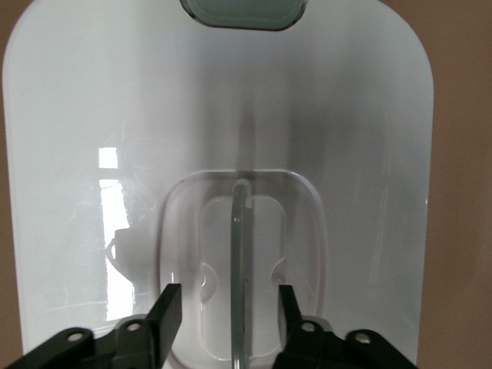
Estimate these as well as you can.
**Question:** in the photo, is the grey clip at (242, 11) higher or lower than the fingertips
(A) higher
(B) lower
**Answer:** A

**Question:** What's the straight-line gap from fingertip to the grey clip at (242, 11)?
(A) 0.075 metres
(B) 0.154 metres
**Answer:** B

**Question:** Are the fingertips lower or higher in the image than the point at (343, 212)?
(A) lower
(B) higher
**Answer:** A

